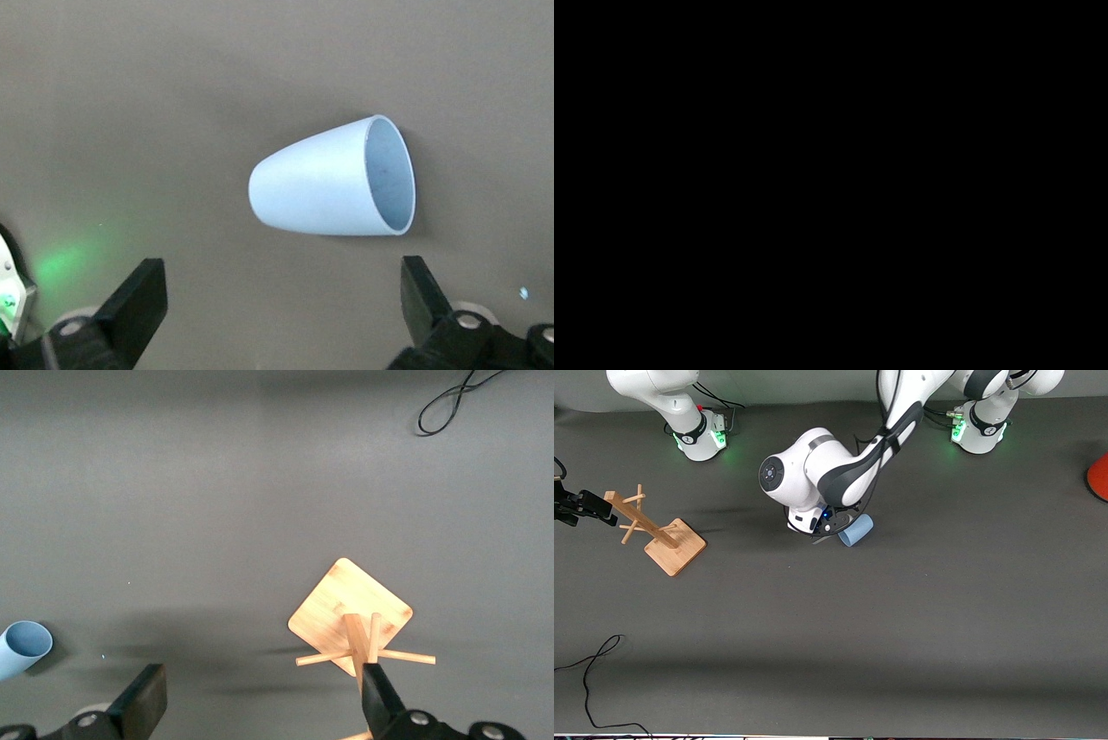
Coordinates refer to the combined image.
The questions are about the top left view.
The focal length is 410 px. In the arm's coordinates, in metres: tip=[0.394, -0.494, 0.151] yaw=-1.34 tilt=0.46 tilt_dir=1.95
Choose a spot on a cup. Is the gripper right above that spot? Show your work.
Cup: at (333, 179)
Going straight down, the gripper lands at: (356, 215)
Offset right in the picture ≈ -0.013 m
Offset up in the picture ≈ 0.022 m
Picture right, in the arm's axes = (cos(yaw), sin(yaw)) = (cos(-1.34), sin(-1.34)) = (0.229, -0.973)
Picture up, in the arm's axes = (-sin(yaw), cos(yaw)) = (0.973, 0.229)
Move = offset right × picture right + offset up × picture up = -0.013 × (0.229, -0.973) + 0.022 × (0.973, 0.229) = (0.018, 0.018) m
Goal = tip + move = (0.394, -0.494) + (0.018, 0.018) = (0.412, -0.476) m
Distance to move = √(0.018² + 0.018²) = 0.025 m
Lined up (within 0.02 m)? 0.025 ≥ 0.02, so no
